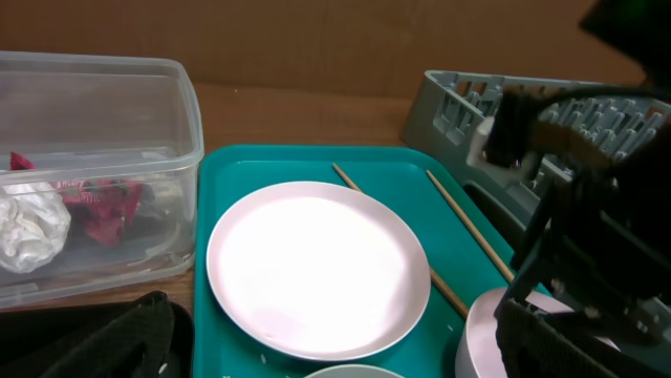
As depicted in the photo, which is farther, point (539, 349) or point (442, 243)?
point (442, 243)

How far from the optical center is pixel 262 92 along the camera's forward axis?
0.56m

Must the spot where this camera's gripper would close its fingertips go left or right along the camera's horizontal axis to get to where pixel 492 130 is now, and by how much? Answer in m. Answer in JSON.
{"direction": "right", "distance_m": 0.092}

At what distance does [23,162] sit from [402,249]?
0.32 metres

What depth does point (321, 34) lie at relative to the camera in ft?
1.80

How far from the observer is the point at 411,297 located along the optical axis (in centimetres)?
27.9

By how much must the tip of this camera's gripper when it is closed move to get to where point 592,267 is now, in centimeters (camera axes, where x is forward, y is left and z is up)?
(6.9, -12.6, -0.4)

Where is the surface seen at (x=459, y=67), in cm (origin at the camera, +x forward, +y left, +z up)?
(65.2, -23.8, 23.5)

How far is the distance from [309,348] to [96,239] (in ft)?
0.55

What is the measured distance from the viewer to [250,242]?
0.30m

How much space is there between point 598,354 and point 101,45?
62.3 cm

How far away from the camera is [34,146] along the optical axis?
334mm

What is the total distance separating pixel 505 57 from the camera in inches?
26.04

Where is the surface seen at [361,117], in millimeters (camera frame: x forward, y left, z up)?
(558, -41, 119)

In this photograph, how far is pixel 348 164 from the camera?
0.43m

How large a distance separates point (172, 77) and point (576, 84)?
66.2 centimetres

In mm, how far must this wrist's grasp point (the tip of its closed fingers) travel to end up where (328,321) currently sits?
173

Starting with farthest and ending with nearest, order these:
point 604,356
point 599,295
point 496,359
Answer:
point 496,359 → point 599,295 → point 604,356

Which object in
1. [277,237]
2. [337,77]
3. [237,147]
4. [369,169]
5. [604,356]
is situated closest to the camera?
[604,356]

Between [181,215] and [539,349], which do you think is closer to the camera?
[539,349]

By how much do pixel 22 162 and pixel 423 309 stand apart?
33.4 centimetres

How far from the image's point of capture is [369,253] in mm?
315

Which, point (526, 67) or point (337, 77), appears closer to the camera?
point (337, 77)

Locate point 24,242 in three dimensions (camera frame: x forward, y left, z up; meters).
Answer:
(0.225, 0.208, -0.035)

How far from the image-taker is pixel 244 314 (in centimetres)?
24.5

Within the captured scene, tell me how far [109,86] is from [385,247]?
305 mm

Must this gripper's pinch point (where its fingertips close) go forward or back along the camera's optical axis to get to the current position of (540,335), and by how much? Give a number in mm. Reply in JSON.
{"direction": "back", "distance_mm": 19}
